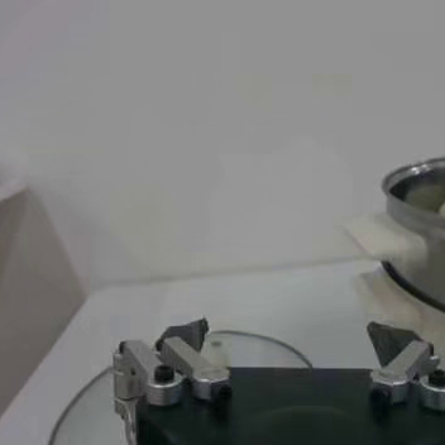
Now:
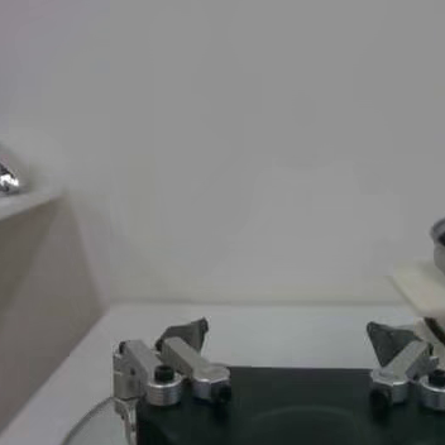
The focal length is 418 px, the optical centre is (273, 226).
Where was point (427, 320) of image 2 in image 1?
[384, 264]
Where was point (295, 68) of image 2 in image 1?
[246, 37]
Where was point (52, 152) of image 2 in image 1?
[12, 145]
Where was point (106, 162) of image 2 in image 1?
[69, 150]
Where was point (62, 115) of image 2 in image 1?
[17, 107]
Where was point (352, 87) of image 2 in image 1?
[304, 51]
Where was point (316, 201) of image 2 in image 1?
[281, 168]
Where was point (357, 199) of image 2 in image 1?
[320, 161]
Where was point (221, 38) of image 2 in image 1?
[169, 13]
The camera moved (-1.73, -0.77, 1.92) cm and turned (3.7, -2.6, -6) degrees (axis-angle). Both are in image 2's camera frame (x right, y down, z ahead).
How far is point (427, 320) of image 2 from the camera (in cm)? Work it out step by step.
Match in image 1: (384, 264)
Lens distortion: small
Without the rotation = (384, 264) rotated by (-3.7, 2.6, 6) degrees = (399, 305)
Disparity in x = 399 − 427 = -28 px
Pixels from centre = 399 − 273 = 126 px
Depth = (focal length × move right − pixels from centre × move ahead) / disparity = (418 × (-1.73) − 126 × 1.92) / (-28) = (-723.14 − 241.92) / (-28) = -965.06 / (-28) = 34.5 cm
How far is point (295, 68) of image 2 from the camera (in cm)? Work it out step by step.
Match in image 1: (246, 37)
Lens distortion: small
Without the rotation = (246, 37) rotated by (-3.7, 2.6, 6) degrees = (283, 68)
Disparity in x = 283 − 295 = -12 px
Pixels from centre = 283 − 273 = 10 px
Depth = (focal length × move right − pixels from centre × move ahead) / disparity = (418 × (-1.73) − 10 × 1.92) / (-12) = (-723.14 − 19.2) / (-12) = -742.34 / (-12) = 61.9 cm
